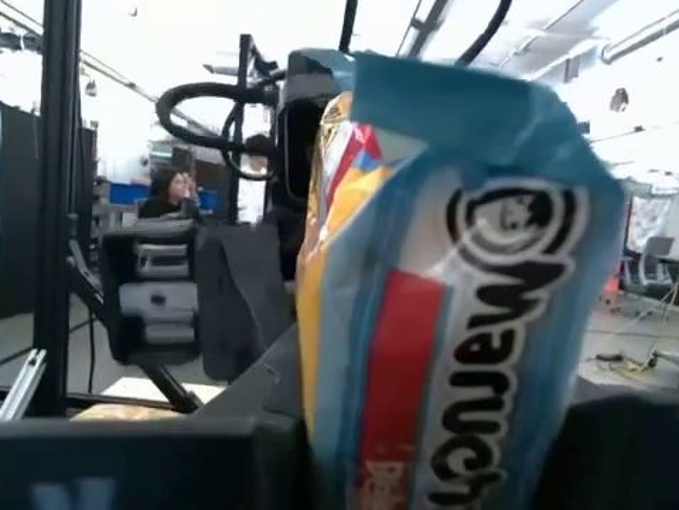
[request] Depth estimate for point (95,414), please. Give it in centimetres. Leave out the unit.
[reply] 64.3
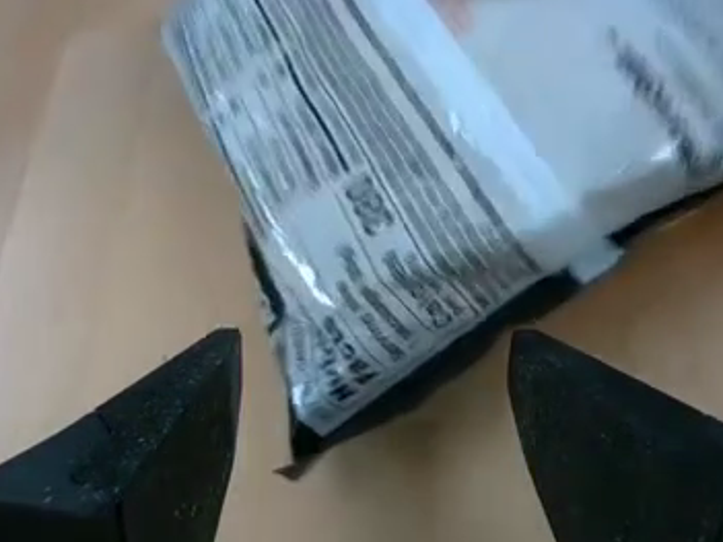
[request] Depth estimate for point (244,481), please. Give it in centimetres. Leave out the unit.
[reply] 14.8
